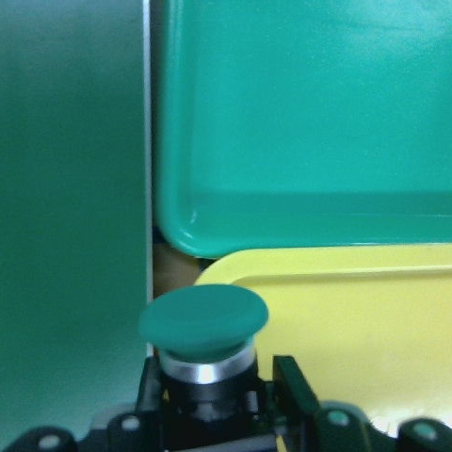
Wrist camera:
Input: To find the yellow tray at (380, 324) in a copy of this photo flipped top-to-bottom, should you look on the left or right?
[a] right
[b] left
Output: a
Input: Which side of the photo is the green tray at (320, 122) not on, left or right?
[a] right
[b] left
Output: b
